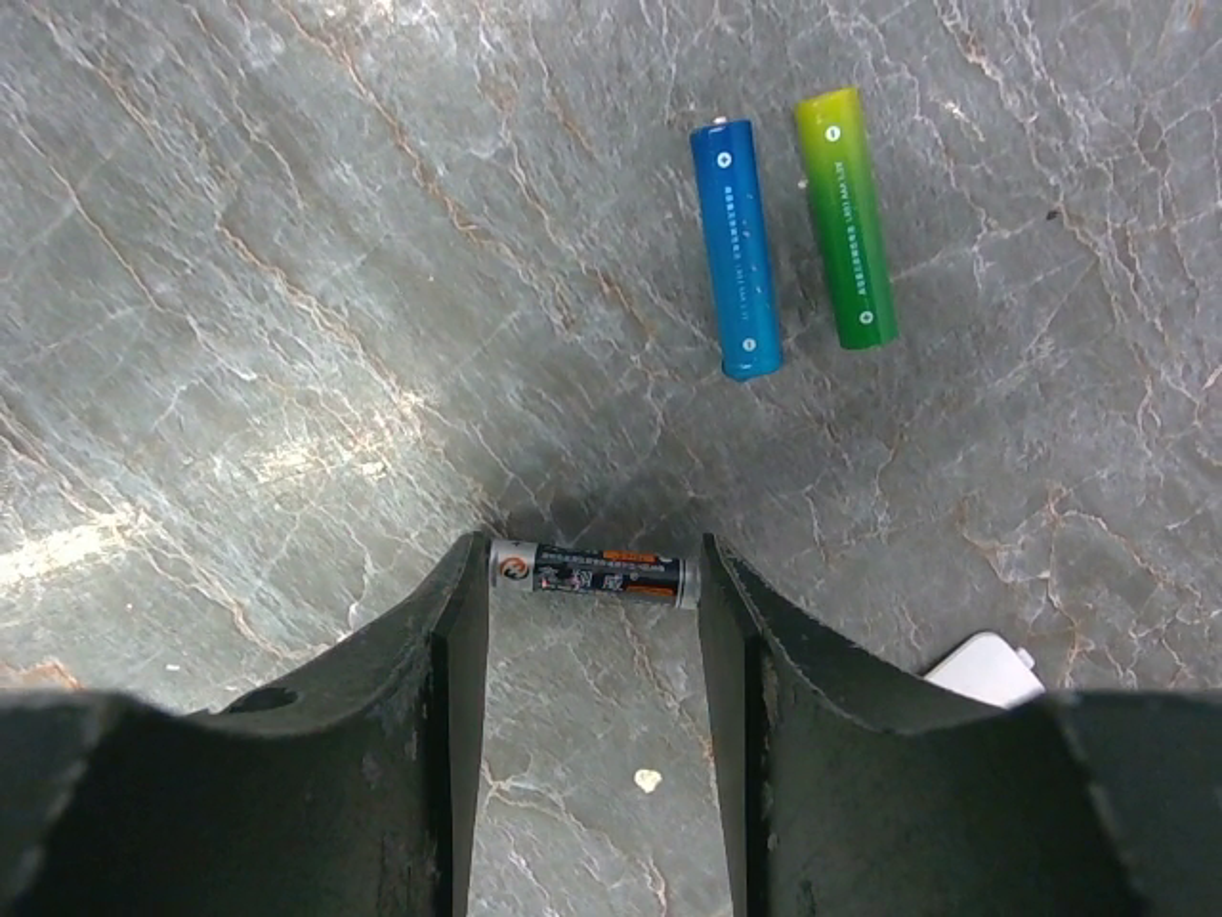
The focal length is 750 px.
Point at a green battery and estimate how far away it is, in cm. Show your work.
Position in the image: (829, 119)
Edges: (825, 95), (866, 348)
Size in pixels = √((866 − 825)² + (348 − 95)²) = 256 px
Actual size ≈ 4.2 cm
Depth = focal length × actual size / size in pixels = 750 × 4.2 / 256 = 12.3 cm
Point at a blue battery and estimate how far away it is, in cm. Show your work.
Position in the image: (722, 148)
Edges: (718, 119), (755, 374)
Size in pixels = √((755 − 718)² + (374 − 119)²) = 258 px
Actual size ≈ 4.2 cm
Depth = focal length × actual size / size in pixels = 750 × 4.2 / 258 = 12.2 cm
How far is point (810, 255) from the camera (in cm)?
13.5
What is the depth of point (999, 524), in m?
0.16
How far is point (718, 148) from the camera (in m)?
0.12
